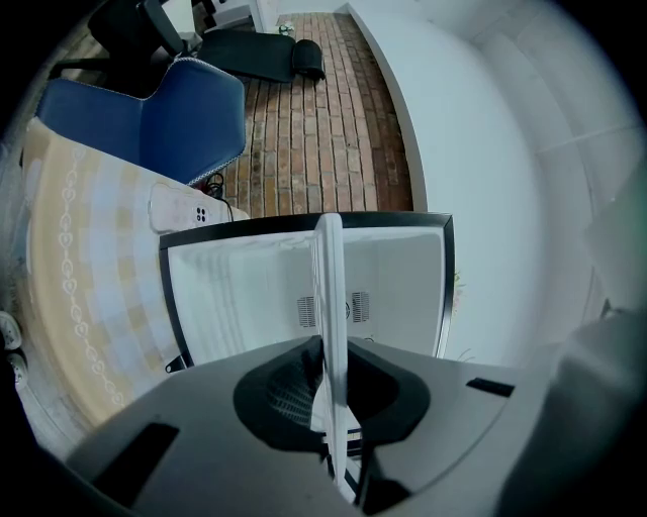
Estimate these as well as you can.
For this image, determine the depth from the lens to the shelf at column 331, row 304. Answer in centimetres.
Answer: about 7.9cm
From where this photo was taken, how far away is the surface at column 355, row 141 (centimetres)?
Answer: about 59.9cm
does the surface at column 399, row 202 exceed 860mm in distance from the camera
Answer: no
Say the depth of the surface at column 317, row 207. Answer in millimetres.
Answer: about 616mm
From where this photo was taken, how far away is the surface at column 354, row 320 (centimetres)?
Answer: about 43.0cm
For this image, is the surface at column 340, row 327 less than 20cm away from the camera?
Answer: yes
